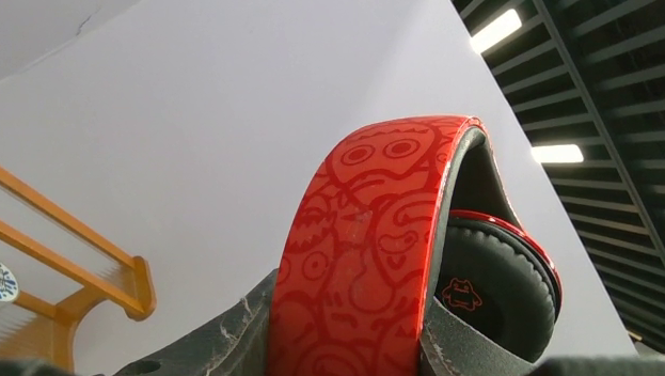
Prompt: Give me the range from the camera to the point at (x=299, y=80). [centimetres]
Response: 79.6 centimetres

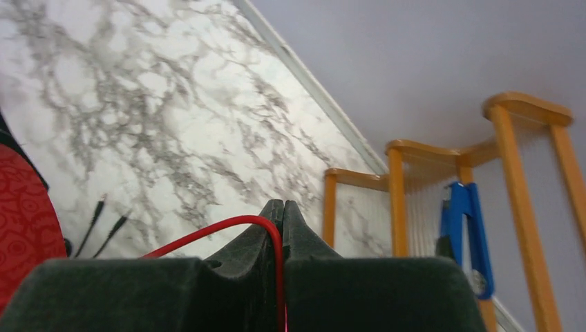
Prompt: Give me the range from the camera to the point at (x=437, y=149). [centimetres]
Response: 43.5 centimetres

